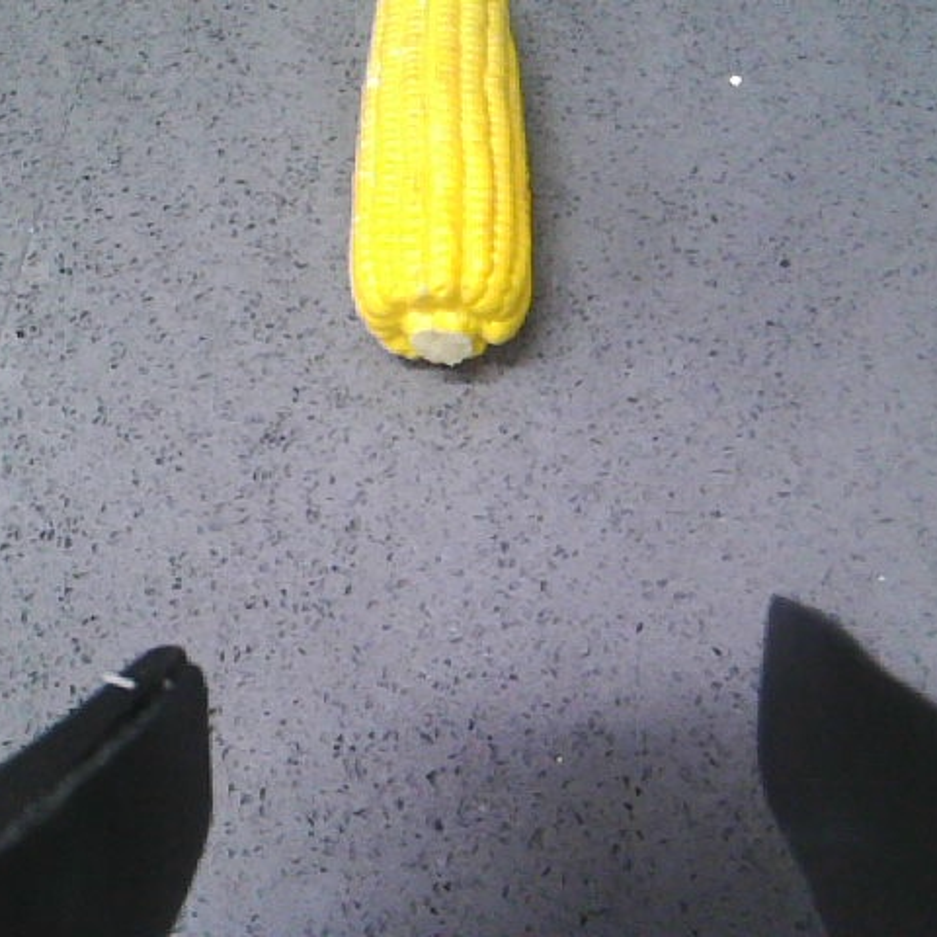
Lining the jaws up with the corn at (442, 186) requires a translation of 1 cm to the left and 5 cm up.
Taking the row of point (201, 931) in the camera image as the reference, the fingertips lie above it.
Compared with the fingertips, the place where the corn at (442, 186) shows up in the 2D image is higher.
